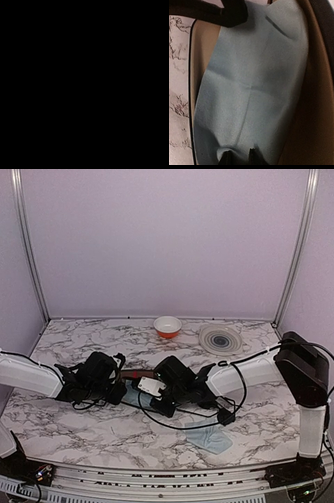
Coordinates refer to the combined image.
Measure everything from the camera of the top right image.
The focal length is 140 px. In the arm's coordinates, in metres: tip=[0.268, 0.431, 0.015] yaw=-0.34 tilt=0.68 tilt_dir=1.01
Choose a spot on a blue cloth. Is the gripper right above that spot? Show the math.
Blue cloth: pixel (249, 97)
Where the gripper would land: (239, 157)
Error right in the picture ~ 0.008 m
Error up in the picture ~ 0.045 m
Picture right, in the arm's axes = (cos(yaw), sin(yaw)) = (cos(-0.34), sin(-0.34)) = (0.943, -0.333)
Picture up, in the arm's axes = (-sin(yaw), cos(yaw)) = (0.333, 0.943)
Move = error right * picture right + error up * picture up = 0.008 * (0.943, -0.333) + 0.045 * (0.333, 0.943) = (0.023, 0.040) m
New position = tip + move = (0.268, 0.431) + (0.023, 0.040) = (0.291, 0.471) m
Distance to move = sqrt(0.023**2 + 0.040**2) = 0.046 m
Lined up (within 0.02 m)? 0.046 >= 0.02, so no
